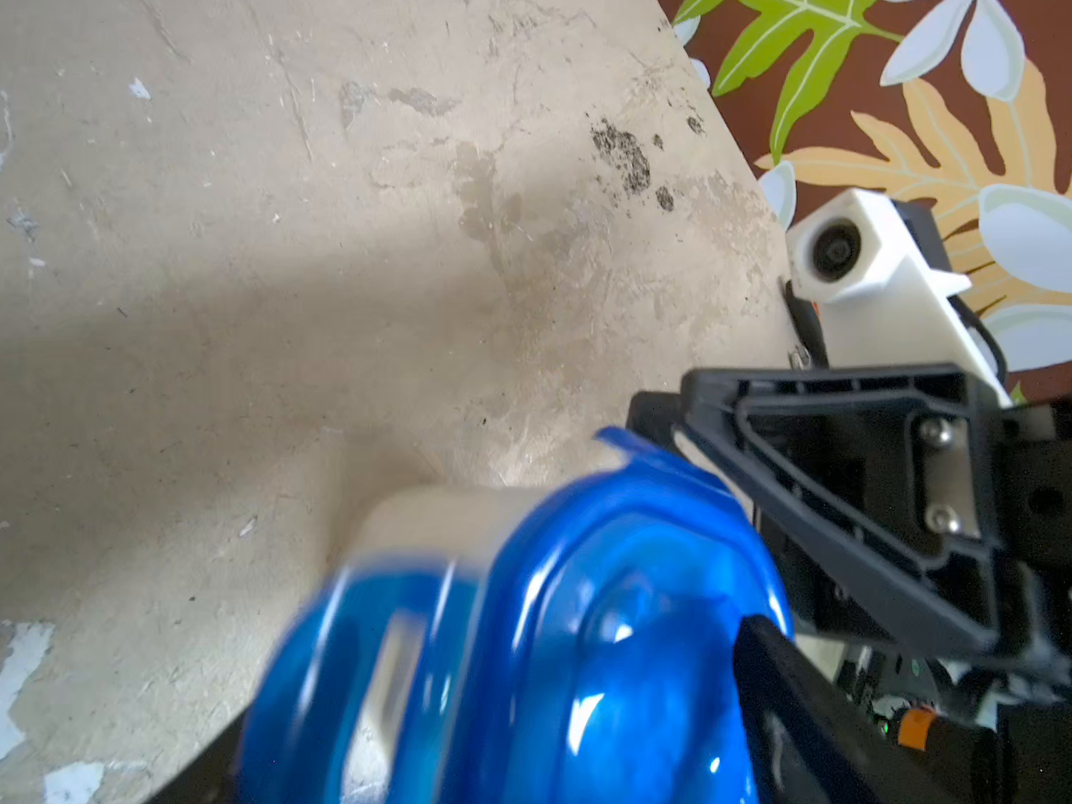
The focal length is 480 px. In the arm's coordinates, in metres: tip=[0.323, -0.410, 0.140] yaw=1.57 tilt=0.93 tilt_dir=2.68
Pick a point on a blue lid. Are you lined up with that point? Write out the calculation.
Blue lid: pixel (575, 617)
Going straight down, the gripper lands at: (553, 645)
Gap right in the image ~ -0.007 m, ignoring height (the point only appears right of the landing spot because of the viewpoint)
Gap up in the image ~ 0.007 m
Image right, in the arm's axes = (cos(yaw), sin(yaw)) = (cos(1.57), sin(1.57)) = (0.001, 1.000)
Image up, in the arm's axes = (-sin(yaw), cos(yaw)) = (-1.000, 0.001)
Move = gap right * image right + gap up * image up = -0.007 * (0.001, 1.000) + 0.007 * (-1.000, 0.001) = (-0.007, -0.007) m
Goal = tip + move = (0.323, -0.410) + (-0.007, -0.007) = (0.316, -0.417) m
Distance to move = sqrt((-0.007)**2 + (-0.007)**2) = 0.010 m
Lined up (within 0.02 m)? 0.010 < 0.02, so yes
